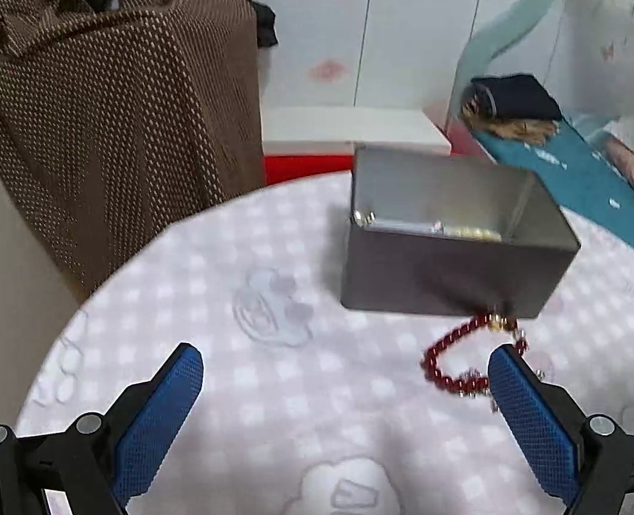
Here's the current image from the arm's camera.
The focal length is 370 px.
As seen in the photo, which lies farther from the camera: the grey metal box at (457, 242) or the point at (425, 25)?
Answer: the point at (425, 25)
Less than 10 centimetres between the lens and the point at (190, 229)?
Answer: no
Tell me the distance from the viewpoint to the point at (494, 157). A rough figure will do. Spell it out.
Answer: one hundred three centimetres
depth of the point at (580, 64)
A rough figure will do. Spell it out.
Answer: one hundred twelve centimetres
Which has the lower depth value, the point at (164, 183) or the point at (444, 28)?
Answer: the point at (164, 183)
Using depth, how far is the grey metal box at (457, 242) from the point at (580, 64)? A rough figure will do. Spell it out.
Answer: one hundred sixty-one centimetres
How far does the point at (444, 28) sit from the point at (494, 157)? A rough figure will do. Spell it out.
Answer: fifty-two centimetres
